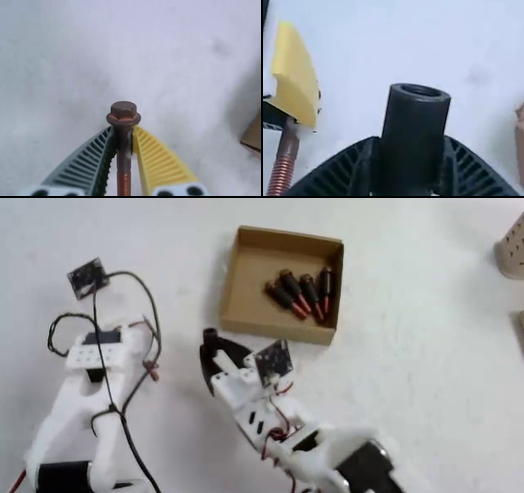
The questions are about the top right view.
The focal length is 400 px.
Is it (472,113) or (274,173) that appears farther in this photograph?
(472,113)

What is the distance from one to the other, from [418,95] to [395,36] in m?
0.206

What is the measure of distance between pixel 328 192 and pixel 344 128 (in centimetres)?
14.5

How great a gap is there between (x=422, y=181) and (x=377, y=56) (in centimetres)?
18.8

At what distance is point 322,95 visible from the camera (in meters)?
0.277

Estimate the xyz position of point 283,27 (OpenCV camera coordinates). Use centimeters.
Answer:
(-4.3, -2.8, 16.0)

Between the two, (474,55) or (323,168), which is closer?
(323,168)

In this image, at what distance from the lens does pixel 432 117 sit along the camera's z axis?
4.57 inches

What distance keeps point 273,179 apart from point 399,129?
95mm

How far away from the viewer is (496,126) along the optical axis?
0.219 metres

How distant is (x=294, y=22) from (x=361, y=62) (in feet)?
0.362

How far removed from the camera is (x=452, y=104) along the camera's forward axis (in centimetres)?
24.1

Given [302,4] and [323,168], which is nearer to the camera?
[323,168]

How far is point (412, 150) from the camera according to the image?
0.386 feet

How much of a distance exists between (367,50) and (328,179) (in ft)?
0.691

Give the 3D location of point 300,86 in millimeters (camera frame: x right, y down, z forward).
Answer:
(-39, -5, 169)

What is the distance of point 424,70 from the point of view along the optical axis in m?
0.273

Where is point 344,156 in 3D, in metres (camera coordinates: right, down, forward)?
(-0.014, 0.017, 0.117)

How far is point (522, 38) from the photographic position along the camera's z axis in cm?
27.6

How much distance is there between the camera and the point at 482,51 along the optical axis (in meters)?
0.274

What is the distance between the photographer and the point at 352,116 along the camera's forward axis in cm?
25.3

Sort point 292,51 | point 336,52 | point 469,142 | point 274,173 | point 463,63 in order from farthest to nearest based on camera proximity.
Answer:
point 336,52
point 463,63
point 469,142
point 274,173
point 292,51

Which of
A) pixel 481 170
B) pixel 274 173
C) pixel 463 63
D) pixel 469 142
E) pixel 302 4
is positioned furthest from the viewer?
pixel 302 4
